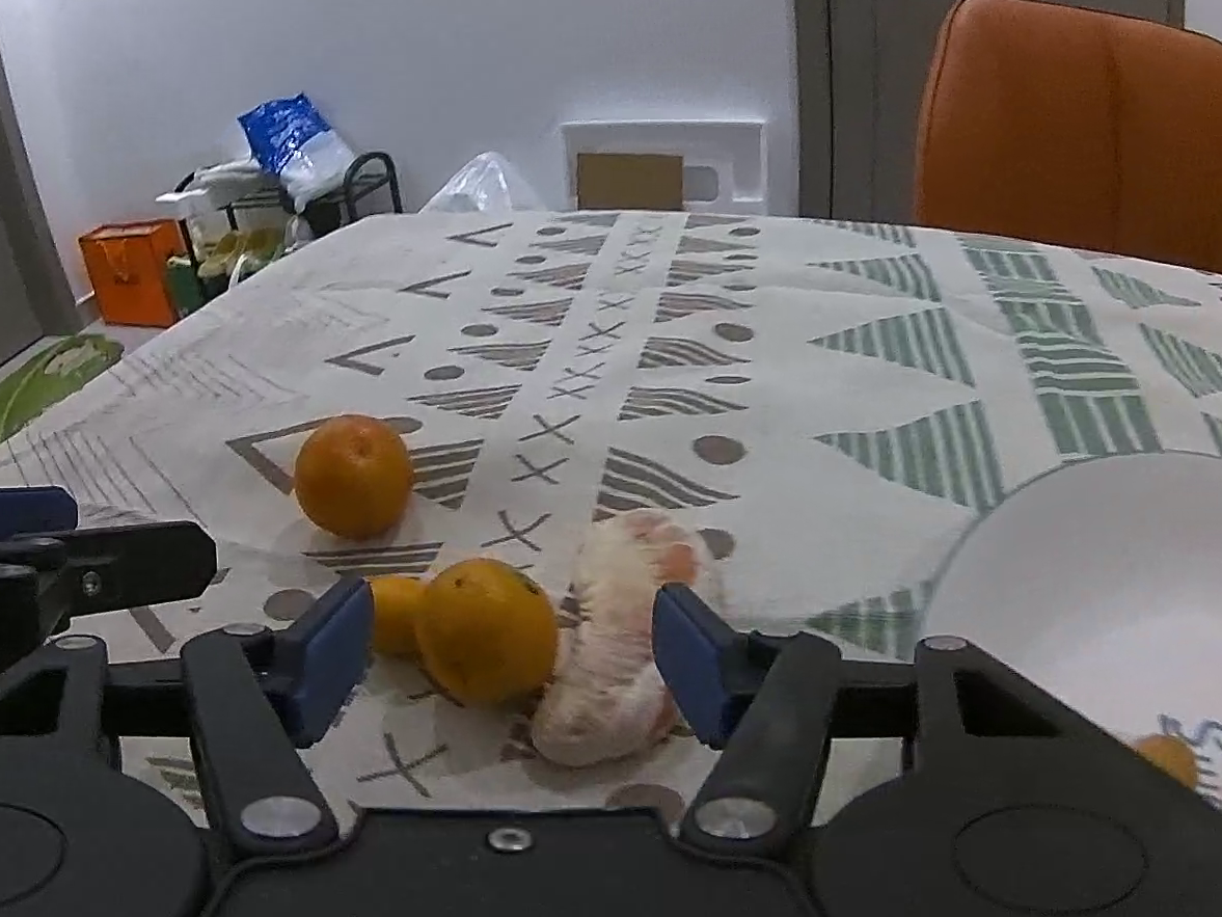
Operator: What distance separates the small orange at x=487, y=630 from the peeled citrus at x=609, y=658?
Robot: about 3.3 cm
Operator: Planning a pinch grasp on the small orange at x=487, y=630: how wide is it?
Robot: about 3.7 cm
